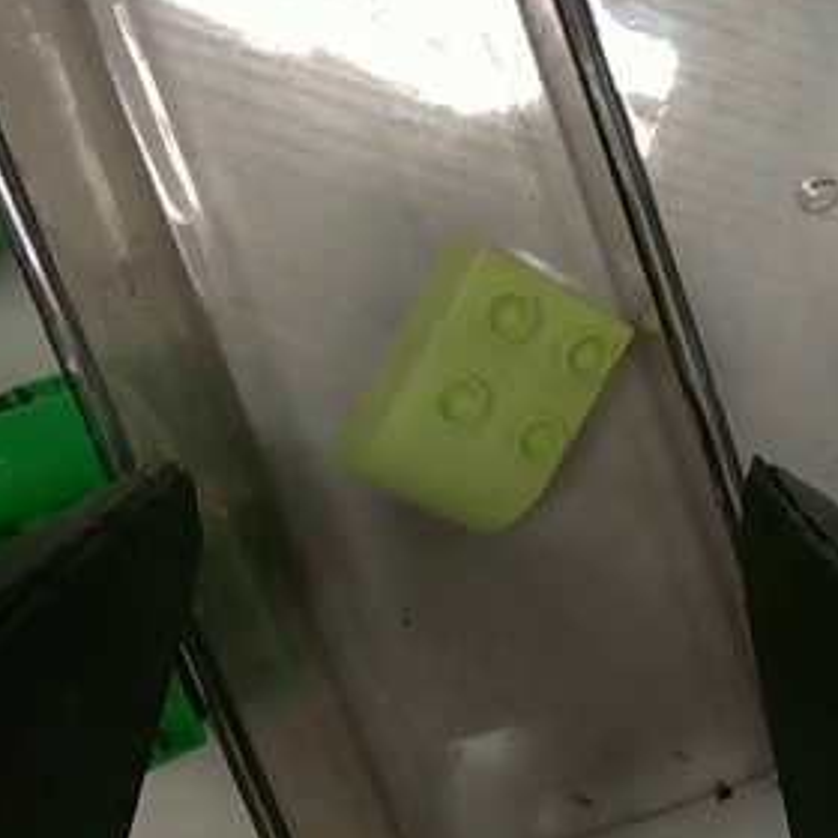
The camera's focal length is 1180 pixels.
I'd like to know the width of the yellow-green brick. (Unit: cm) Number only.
3.5

